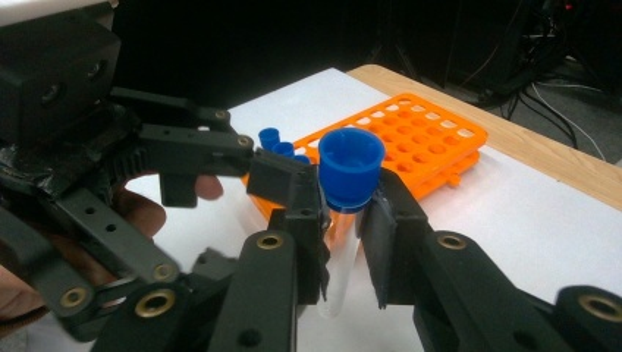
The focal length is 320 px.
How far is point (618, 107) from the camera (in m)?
1.44
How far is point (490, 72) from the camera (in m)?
1.41
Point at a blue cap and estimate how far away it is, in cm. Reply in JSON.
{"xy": [351, 147], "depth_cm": 7.2}
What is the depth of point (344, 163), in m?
0.07
